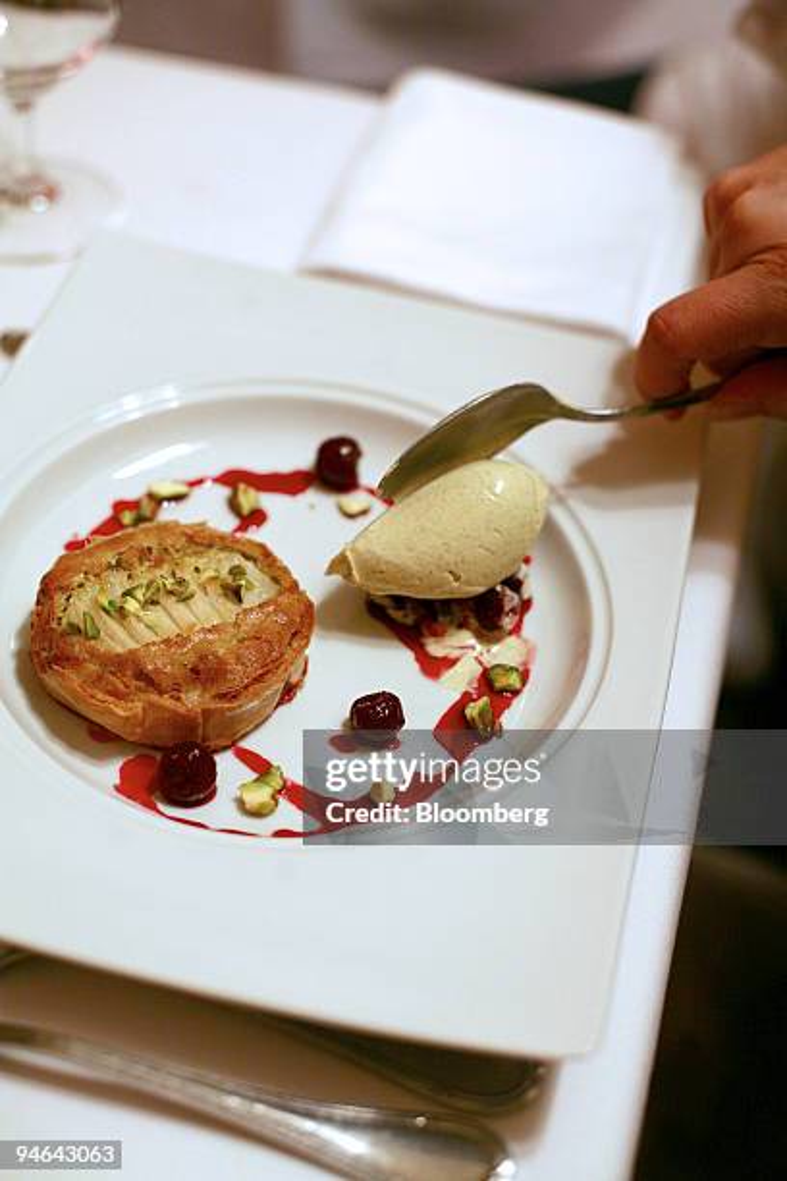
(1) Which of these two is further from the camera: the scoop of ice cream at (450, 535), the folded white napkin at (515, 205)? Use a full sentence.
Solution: From the camera's viewpoint, the farther of the scoop of ice cream at (450, 535) and the folded white napkin at (515, 205) is the folded white napkin.
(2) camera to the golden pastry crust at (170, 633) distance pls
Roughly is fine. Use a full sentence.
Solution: In this image, the depth of the golden pastry crust at (170, 633) is roughly 63 centimeters.
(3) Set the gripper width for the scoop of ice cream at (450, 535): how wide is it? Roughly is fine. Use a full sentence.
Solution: The real-world width of the scoop of ice cream at (450, 535) is close to 4 centimeters.
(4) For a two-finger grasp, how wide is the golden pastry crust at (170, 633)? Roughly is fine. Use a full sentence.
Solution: The real-world width of the golden pastry crust at (170, 633) is close to 9 centimeters.
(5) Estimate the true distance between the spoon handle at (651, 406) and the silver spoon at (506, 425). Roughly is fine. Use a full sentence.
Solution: The 3D distance between the spoon handle at (651, 406) and the silver spoon at (506, 425) comes to 6 centimeters.
